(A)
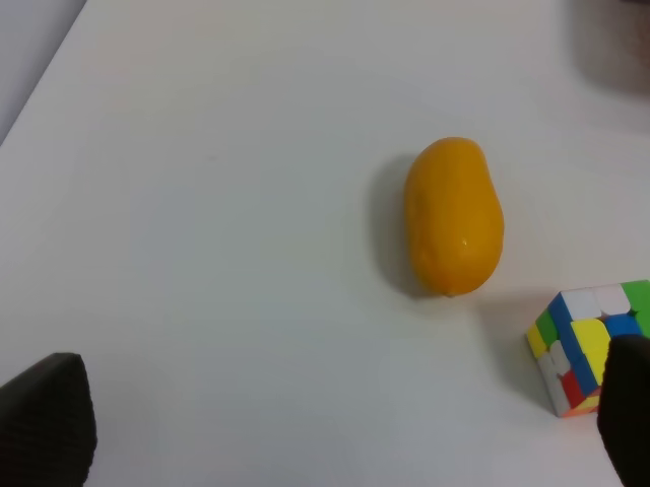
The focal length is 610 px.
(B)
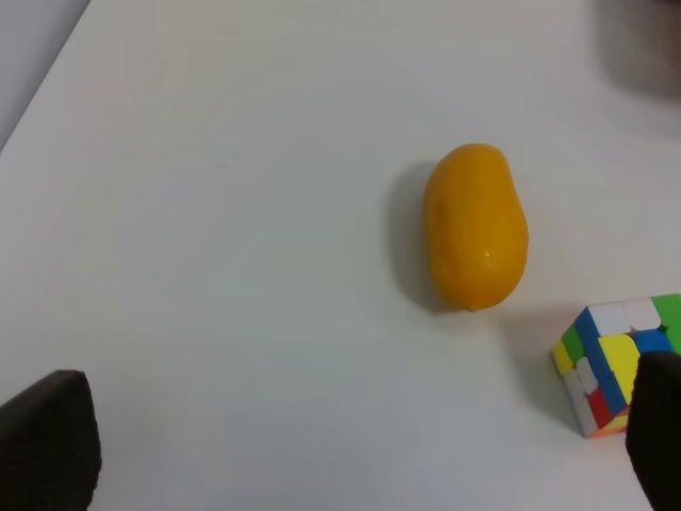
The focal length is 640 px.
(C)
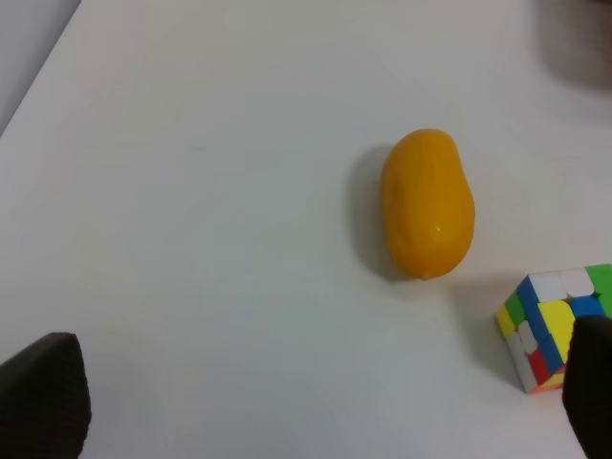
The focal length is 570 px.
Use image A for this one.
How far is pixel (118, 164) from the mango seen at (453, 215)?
Close to 21.9 centimetres.
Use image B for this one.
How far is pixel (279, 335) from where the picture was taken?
29.2 centimetres, roughly.
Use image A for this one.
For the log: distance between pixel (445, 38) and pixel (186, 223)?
Approximately 22.2 centimetres.
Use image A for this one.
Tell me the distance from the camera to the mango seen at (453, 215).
About 27.8 centimetres from the camera.
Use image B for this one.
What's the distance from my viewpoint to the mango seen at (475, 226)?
Roughly 25.7 centimetres from the viewpoint.
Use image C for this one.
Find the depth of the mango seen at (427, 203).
Depth: 25.6 centimetres.
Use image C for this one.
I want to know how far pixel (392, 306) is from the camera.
About 27.5 centimetres from the camera.
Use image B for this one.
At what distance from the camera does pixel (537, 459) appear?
26.8 centimetres or so.
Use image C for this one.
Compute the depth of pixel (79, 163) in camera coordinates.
It's 34.7 centimetres away.
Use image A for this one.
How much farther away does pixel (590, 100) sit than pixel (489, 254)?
Pixel (590, 100) is 11.0 centimetres farther back.
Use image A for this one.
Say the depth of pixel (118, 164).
Approximately 38.5 centimetres.
